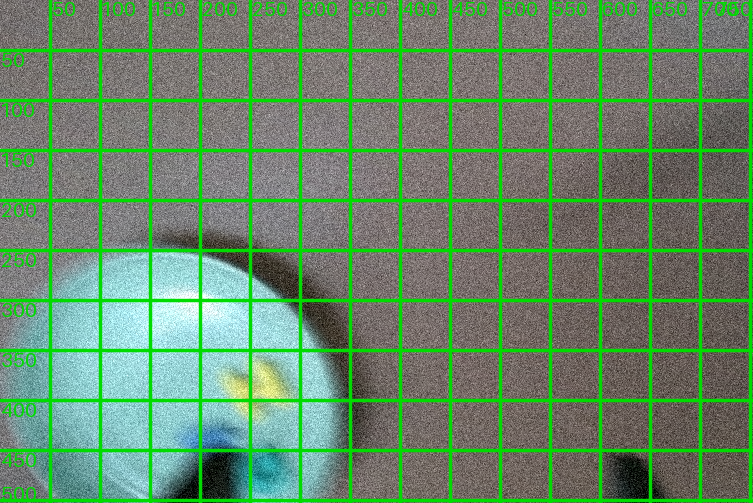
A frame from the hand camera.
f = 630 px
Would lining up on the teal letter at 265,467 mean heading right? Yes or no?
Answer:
No.
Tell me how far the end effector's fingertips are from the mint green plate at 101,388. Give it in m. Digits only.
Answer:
0.322
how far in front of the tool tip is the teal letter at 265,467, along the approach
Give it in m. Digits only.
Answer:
0.230
